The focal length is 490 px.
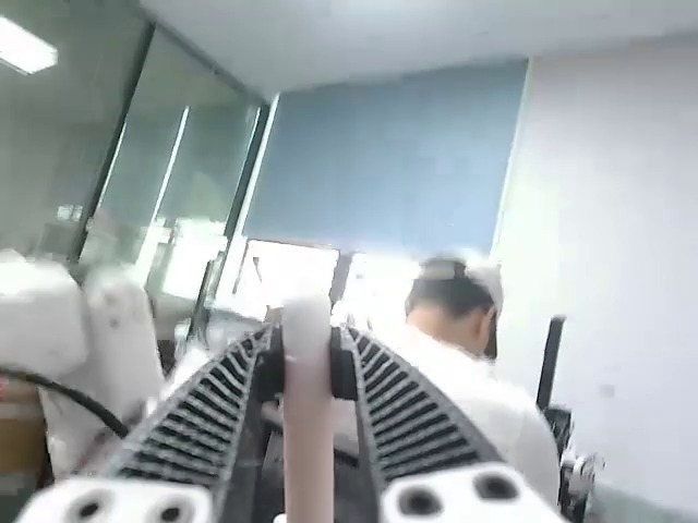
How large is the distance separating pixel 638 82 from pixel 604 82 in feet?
0.479

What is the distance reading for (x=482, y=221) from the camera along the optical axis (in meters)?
2.491

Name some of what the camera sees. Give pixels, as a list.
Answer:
- pale stick (307, 414)

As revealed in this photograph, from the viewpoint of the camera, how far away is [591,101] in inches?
91.75

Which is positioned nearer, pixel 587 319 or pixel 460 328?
pixel 460 328

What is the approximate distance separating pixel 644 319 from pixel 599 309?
0.543 feet

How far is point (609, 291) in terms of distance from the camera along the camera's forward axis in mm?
2049

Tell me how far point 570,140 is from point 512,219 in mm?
455

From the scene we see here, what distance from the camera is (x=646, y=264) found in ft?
6.545

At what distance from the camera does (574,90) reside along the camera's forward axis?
7.873ft

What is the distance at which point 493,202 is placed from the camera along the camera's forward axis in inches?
97.87

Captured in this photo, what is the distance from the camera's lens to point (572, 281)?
2.147 m

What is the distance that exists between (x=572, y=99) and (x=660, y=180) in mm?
603

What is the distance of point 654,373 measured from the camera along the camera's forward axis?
186.1cm

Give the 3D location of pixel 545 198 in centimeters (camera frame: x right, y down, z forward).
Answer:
(88.2, -29.8, 232.7)

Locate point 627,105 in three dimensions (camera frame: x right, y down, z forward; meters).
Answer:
(1.213, -0.709, 2.229)
